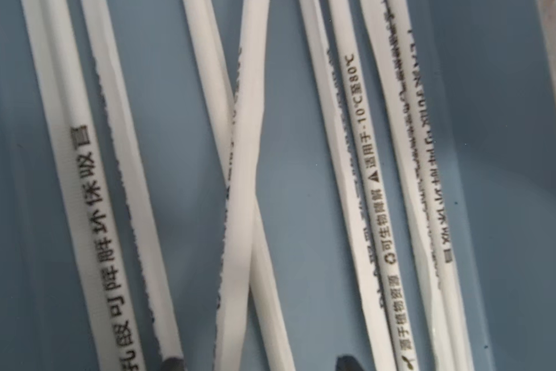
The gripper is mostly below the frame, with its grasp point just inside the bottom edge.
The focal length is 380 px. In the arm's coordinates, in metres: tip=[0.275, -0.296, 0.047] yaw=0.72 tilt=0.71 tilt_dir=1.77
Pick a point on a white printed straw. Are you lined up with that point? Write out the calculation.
White printed straw: at (85, 194)
Where the gripper would land if lowered vertically: (245, 351)
Gap right in the picture ≈ -0.043 m
Gap up in the picture ≈ 0.040 m
Picture right, in the arm's axes = (cos(yaw), sin(yaw)) = (cos(0.72), sin(0.72)) = (0.752, 0.659)
Picture up, in the arm's axes = (-sin(yaw), cos(yaw)) = (-0.659, 0.752)
Move = gap right * picture right + gap up * picture up = -0.043 * (0.752, 0.659) + 0.040 * (-0.659, 0.752) = (-0.059, 0.002) m
New position = tip + move = (0.275, -0.296) + (-0.059, 0.002) = (0.216, -0.294) m
Length of the move = sqrt((-0.059)^2 + 0.002^2) = 0.059 m
Lined up (within 0.02 m)? 0.059 >= 0.02, so no
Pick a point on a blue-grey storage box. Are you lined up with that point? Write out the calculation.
Blue-grey storage box: at (495, 110)
Where the gripper would land if lowered vertically: (245, 351)
Gap right in the picture ≈ 0.104 m
Gap up in the picture ≈ 0.073 m
Picture right, in the arm's axes = (cos(yaw), sin(yaw)) = (cos(0.72), sin(0.72)) = (0.752, 0.659)
Picture up, in the arm's axes = (-sin(yaw), cos(yaw)) = (-0.659, 0.752)
Move = gap right * picture right + gap up * picture up = 0.104 * (0.752, 0.659) + 0.073 * (-0.659, 0.752) = (0.030, 0.123) m
New position = tip + move = (0.275, -0.296) + (0.030, 0.123) = (0.305, -0.173) m
Length of the move = sqrt(0.030^2 + 0.123^2) = 0.127 m
Lined up (within 0.02 m)? 0.127 >= 0.02, so no
